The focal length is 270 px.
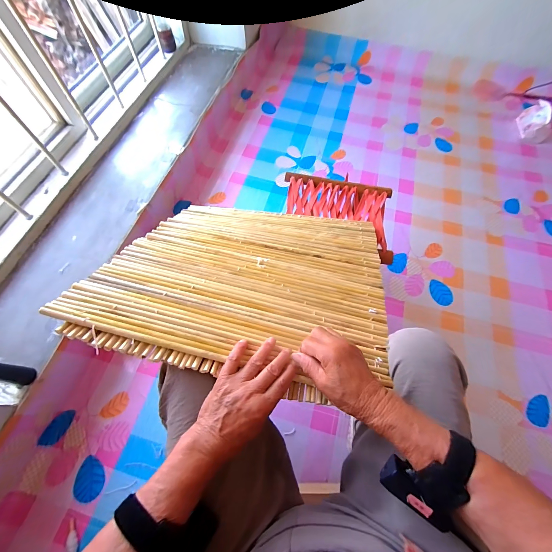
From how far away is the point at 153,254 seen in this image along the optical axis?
0.47 m

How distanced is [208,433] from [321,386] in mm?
139

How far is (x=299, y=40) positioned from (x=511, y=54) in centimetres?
103.8

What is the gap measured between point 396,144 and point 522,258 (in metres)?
0.62

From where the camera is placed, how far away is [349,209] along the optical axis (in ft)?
2.25

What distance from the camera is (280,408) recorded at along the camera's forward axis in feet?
2.22

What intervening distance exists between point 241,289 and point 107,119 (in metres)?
0.79

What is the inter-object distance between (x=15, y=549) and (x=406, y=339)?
92.8cm

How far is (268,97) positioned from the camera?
119.6cm

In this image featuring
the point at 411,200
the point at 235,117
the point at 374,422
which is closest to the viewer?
the point at 374,422

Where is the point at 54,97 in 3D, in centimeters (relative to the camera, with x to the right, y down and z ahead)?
(-59.7, -48.2, 71.7)

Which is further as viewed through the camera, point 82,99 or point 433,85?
point 433,85

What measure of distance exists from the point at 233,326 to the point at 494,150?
1382mm

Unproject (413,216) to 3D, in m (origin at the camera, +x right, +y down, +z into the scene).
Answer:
(0.489, -0.211, 0.947)

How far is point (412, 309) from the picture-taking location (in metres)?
0.81

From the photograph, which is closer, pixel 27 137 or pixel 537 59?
pixel 27 137

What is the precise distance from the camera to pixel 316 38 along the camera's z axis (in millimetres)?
1230

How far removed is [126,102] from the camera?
0.88m

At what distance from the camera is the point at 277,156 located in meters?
1.06

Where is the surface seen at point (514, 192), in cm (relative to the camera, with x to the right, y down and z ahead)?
(90.7, -31.7, 101.3)

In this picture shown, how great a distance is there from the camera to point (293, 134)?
110.7cm

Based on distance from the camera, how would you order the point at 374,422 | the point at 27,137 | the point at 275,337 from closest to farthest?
the point at 374,422 < the point at 275,337 < the point at 27,137

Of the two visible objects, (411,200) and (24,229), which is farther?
(411,200)
